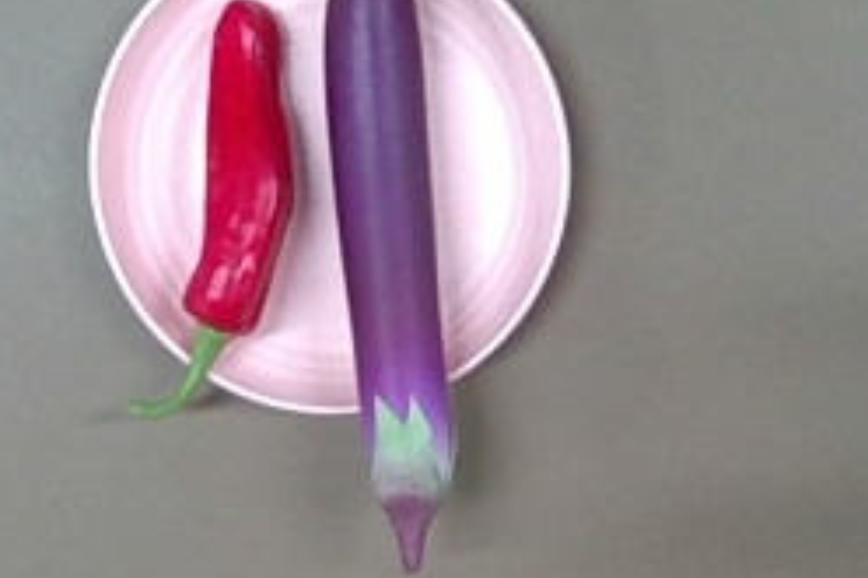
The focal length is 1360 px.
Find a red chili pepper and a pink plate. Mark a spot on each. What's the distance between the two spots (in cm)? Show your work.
Red chili pepper: at (246, 120), depth ≈ 53.8 cm
Pink plate: at (495, 103), depth ≈ 56.5 cm
Difference in the image plane ≈ 10.1 cm
Depth difference = 56.5 - 53.8 = 2.7 cm
Distance = √(difference in the image plane² + depth difference²) = √(10.1² + 2.7²) = 10.5 cm
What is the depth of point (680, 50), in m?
0.565
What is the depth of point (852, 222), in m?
0.578
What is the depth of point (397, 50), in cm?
52.5
